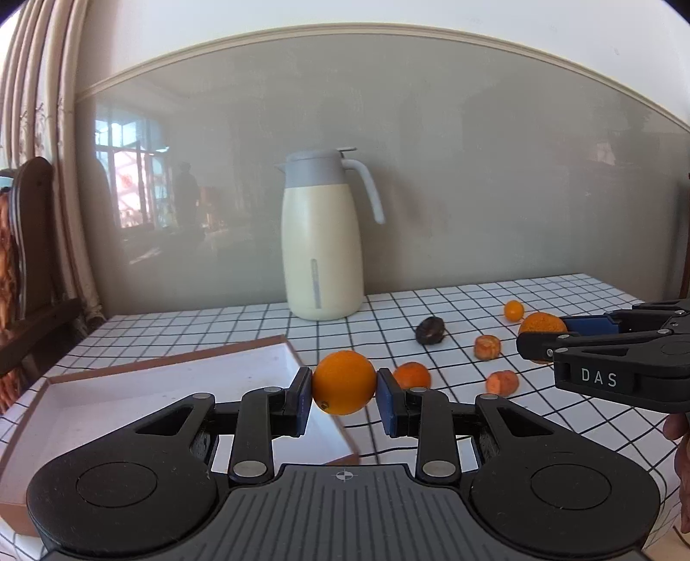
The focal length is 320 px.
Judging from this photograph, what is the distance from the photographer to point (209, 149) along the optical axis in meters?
0.549

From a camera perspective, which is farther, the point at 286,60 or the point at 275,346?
the point at 286,60

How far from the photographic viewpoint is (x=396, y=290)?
2.176 ft

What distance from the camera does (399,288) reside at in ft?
2.171

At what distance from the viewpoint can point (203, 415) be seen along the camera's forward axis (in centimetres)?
8.2

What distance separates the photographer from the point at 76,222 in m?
0.524

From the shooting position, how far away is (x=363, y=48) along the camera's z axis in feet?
1.650

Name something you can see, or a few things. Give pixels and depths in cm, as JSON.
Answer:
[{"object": "shallow brown-rimmed white tray", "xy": [173, 389], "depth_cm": 33.5}, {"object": "grid-patterned tablecloth", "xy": [453, 311], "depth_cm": 52.4}, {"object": "smooth round orange", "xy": [344, 382], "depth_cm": 13.7}]

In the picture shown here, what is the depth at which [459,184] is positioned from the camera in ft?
1.984

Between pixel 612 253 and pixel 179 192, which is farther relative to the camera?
pixel 612 253

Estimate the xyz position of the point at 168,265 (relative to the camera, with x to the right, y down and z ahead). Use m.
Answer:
(-0.374, -0.069, 0.612)

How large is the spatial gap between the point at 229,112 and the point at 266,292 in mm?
375

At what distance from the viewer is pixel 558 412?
0.258m

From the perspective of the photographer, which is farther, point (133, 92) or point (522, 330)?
point (133, 92)

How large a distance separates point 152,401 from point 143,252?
417 mm

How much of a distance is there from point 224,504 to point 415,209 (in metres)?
0.628

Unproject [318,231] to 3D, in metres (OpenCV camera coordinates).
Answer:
(-0.040, -0.100, 0.477)

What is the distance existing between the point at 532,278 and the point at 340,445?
664 mm
